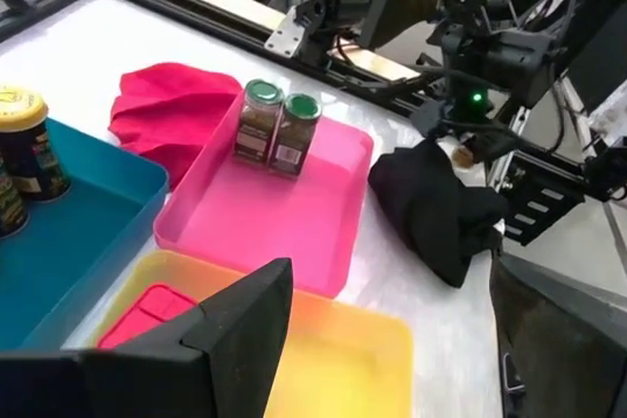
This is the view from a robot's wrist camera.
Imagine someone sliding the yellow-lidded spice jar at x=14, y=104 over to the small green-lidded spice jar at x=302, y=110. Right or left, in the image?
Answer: Right.
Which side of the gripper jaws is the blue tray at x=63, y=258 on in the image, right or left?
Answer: Left.
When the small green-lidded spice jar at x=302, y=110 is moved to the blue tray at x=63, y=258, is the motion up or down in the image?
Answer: Down.
